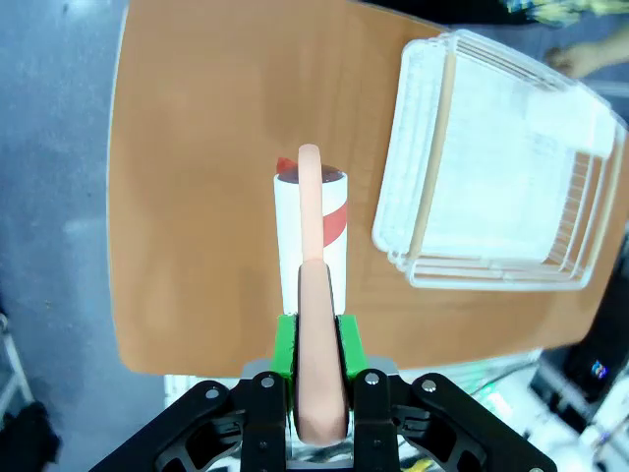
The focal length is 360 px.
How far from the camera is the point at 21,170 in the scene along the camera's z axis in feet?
3.390

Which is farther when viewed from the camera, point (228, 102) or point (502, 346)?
point (502, 346)

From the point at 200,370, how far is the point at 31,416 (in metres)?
1.579

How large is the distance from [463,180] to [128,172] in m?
0.506

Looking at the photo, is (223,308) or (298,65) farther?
(223,308)

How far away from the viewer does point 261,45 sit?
16.27 inches

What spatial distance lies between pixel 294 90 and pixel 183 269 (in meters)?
0.292

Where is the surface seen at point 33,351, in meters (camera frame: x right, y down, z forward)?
(-1.333, 0.523, 1.261)

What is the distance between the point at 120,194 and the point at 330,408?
0.438 m

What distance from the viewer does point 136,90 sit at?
1.289ft

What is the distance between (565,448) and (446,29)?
953 millimetres

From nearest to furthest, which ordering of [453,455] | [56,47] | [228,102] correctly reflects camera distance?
1. [453,455]
2. [228,102]
3. [56,47]

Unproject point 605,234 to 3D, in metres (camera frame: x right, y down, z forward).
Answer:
(0.755, -0.018, 0.703)

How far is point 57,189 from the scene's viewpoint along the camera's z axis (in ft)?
3.613

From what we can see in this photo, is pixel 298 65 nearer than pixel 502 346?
Yes

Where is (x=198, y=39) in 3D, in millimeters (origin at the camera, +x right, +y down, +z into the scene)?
(-149, -259, 391)

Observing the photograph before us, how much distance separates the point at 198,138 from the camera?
1.426 feet

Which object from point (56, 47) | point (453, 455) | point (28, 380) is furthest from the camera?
point (28, 380)

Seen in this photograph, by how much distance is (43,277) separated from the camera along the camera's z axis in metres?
1.185

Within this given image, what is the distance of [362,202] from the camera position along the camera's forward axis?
51.6 cm

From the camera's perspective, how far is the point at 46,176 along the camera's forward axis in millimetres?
1073

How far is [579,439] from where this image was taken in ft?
2.117

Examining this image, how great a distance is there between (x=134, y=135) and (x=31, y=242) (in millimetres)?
1170
